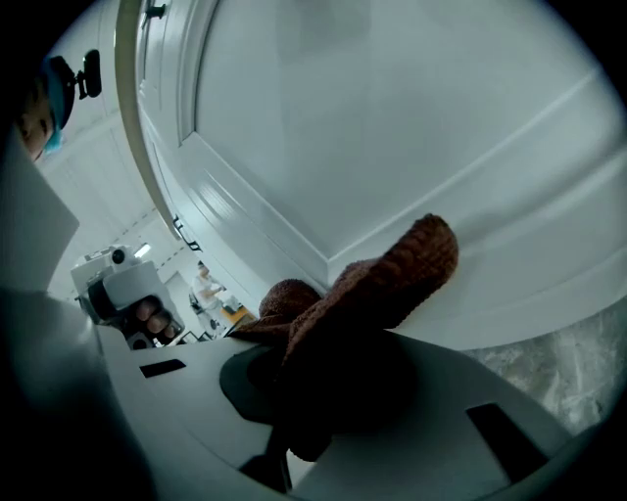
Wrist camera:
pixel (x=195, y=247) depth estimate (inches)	12.5
